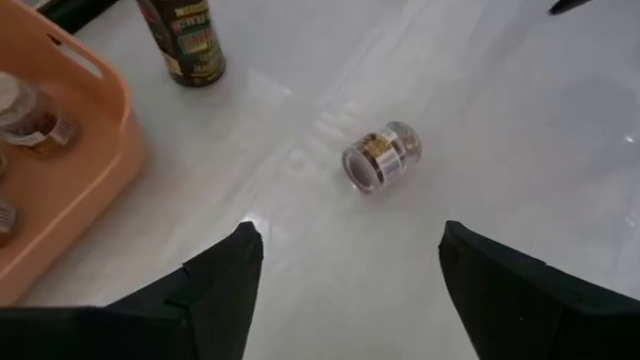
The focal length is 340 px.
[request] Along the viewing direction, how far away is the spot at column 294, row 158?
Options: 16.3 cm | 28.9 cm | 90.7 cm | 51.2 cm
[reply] 28.9 cm
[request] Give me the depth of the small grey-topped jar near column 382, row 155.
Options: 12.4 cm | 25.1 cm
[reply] 25.1 cm
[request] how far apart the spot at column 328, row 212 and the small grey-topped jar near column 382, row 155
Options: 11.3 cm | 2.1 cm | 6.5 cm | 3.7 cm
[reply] 6.5 cm
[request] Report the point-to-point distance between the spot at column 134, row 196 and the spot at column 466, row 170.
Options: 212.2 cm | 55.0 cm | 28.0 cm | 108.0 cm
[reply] 28.0 cm
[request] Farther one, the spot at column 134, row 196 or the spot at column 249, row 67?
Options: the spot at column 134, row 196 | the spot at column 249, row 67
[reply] the spot at column 249, row 67
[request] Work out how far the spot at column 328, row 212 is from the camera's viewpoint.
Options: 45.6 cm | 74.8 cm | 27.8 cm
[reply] 27.8 cm
